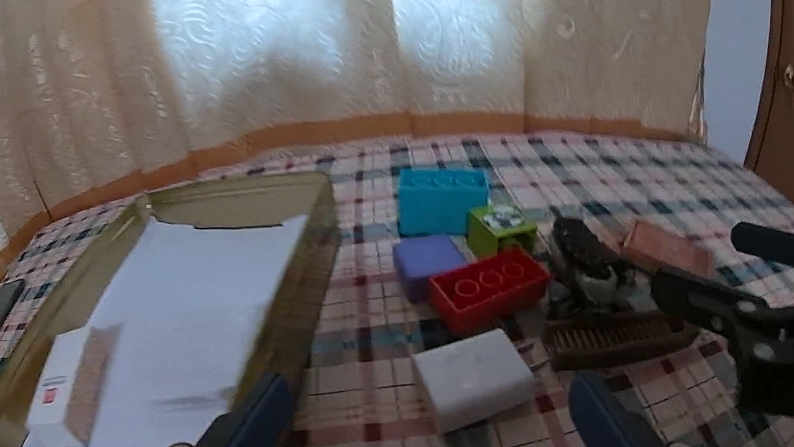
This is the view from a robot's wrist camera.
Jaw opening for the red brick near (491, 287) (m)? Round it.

0.04 m

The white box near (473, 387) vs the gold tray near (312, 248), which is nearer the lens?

the white box

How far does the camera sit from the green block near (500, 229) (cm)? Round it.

23 cm

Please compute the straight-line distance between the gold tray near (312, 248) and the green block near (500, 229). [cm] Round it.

11 cm

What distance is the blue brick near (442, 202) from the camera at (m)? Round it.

0.26 m

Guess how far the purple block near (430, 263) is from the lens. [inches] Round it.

9 in

